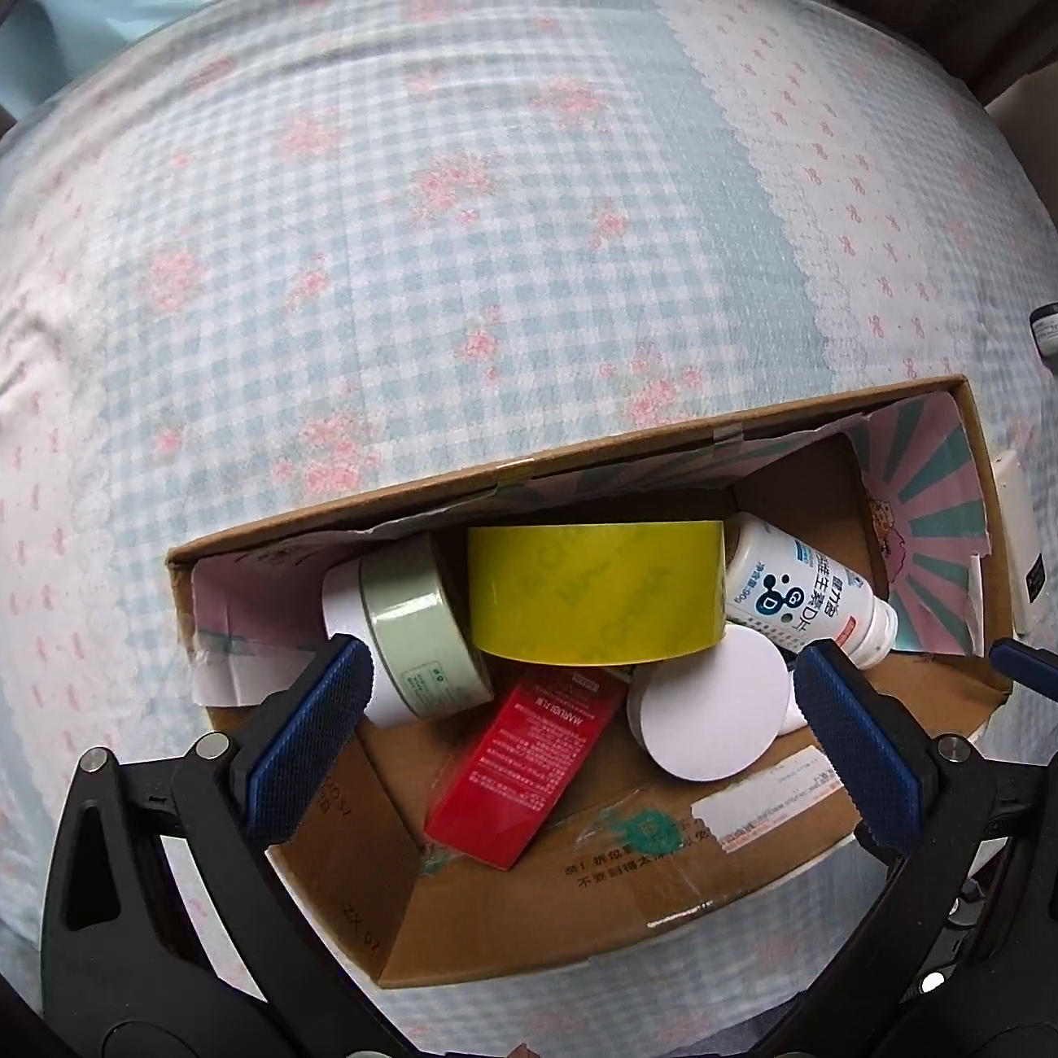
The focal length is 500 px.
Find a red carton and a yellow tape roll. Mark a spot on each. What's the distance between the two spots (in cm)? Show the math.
Red carton: at (529, 766), depth ≈ 17.8 cm
Yellow tape roll: at (598, 591), depth ≈ 14.4 cm
Offset in the image plane ≈ 8.3 cm
Depth offset = 17.8 - 14.4 = 3.4 cm
Total distance = sqrt(offset in the image plane^2 + depth offset^2) = sqrt(8.3^2 + 3.4^2) = 9.0 cm
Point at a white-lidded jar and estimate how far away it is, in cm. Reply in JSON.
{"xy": [708, 705], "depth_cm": 18.4}
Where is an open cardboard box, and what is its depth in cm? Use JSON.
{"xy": [553, 920], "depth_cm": 14.2}
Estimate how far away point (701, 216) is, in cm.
25.4
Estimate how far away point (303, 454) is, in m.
0.202
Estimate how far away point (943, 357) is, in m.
0.296
